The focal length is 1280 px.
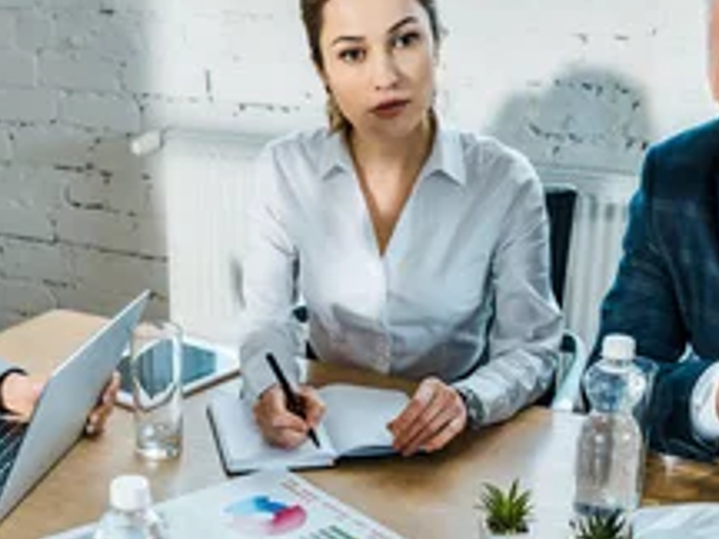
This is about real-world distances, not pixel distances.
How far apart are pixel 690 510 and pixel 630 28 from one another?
147cm

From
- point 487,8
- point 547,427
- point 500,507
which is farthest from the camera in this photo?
point 487,8

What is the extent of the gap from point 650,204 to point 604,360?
0.52m

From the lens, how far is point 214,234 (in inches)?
127

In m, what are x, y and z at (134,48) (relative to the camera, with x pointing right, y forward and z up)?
(-0.57, 3.26, 0.55)

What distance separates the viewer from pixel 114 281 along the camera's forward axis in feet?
11.4

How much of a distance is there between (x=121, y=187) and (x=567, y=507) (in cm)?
210

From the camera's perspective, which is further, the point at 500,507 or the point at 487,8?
the point at 487,8

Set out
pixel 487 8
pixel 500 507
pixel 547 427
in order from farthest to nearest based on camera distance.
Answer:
1. pixel 487 8
2. pixel 547 427
3. pixel 500 507

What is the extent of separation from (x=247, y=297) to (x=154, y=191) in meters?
1.22

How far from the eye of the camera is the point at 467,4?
2.91m

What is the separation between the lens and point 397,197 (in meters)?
2.28

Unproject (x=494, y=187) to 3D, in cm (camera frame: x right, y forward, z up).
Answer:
(22, 223, 13)

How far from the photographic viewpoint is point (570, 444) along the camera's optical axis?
1733 millimetres

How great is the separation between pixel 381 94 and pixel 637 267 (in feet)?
1.66

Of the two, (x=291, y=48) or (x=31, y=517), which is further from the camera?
(x=291, y=48)

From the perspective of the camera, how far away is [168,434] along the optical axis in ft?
5.50

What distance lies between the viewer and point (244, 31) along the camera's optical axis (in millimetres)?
3154

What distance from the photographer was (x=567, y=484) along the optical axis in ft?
5.28

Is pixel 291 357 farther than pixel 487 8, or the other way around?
pixel 487 8

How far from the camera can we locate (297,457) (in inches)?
64.9

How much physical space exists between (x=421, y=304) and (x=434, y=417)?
23.4 inches

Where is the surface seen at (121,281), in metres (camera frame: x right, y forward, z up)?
(-0.65, 3.46, -0.03)
